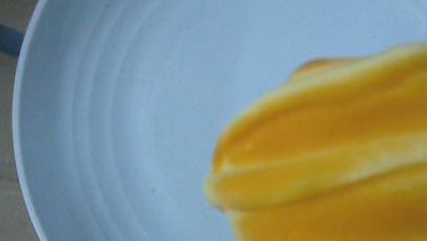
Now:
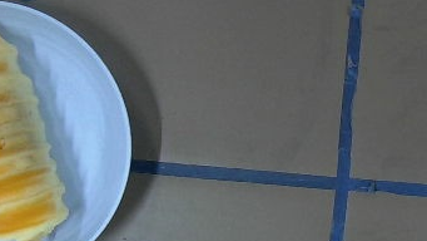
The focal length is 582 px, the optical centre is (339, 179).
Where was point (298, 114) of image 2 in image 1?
out of view
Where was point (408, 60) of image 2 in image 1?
out of view
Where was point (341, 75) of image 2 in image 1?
out of view
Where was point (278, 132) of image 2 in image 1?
out of view
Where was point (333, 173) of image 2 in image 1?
out of view
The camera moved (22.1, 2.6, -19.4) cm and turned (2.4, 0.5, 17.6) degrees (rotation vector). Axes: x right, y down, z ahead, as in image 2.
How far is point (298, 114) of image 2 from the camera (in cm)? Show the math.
In image 1: out of view, so can't triangulate
Depth by eye ≈ 44.5 cm
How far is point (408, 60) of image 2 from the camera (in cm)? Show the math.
In image 1: out of view, so can't triangulate
Depth by eye ≈ 44.5 cm
